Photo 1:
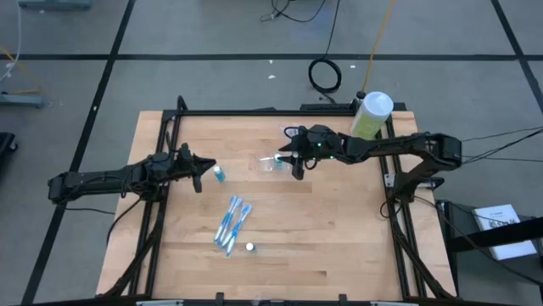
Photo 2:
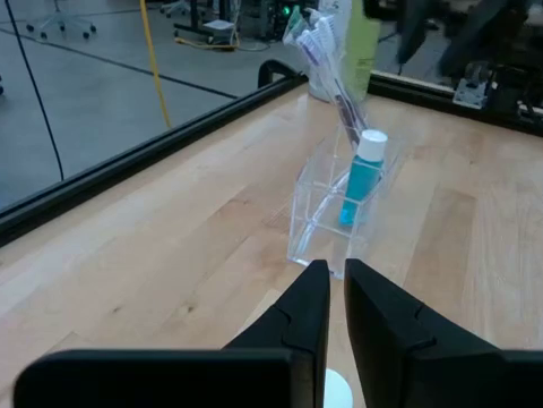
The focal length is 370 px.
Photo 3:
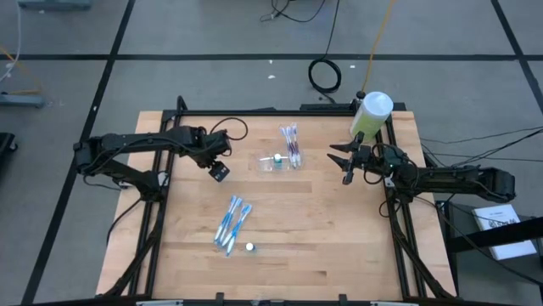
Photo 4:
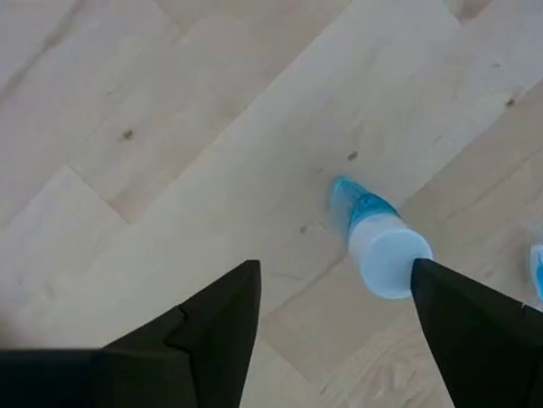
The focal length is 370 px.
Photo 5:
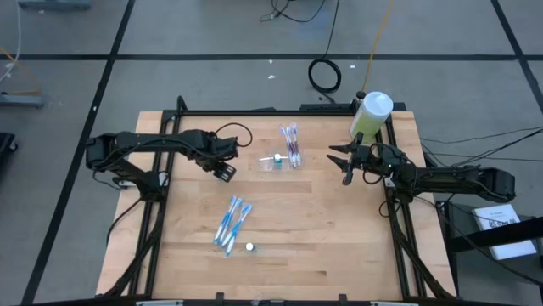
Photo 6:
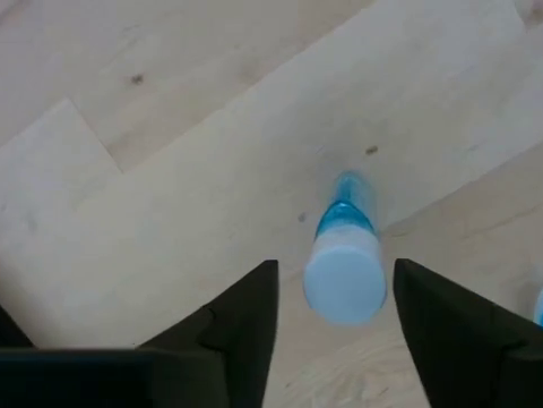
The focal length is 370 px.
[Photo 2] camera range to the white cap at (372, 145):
0.30 m.
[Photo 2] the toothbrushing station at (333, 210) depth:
0.38 m.
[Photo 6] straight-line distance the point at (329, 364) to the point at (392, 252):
0.08 m.
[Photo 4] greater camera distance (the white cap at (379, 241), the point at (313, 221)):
The point at (313, 221).
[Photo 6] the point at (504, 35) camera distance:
0.15 m.
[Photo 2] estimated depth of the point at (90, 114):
2.65 m.
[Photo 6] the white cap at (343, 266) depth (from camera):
0.10 m.
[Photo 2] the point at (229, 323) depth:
0.26 m.
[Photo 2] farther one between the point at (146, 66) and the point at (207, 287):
The point at (146, 66).
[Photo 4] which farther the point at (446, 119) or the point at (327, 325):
The point at (327, 325).
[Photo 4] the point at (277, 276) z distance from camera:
0.21 m.
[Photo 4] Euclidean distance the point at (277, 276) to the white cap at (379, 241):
0.10 m.
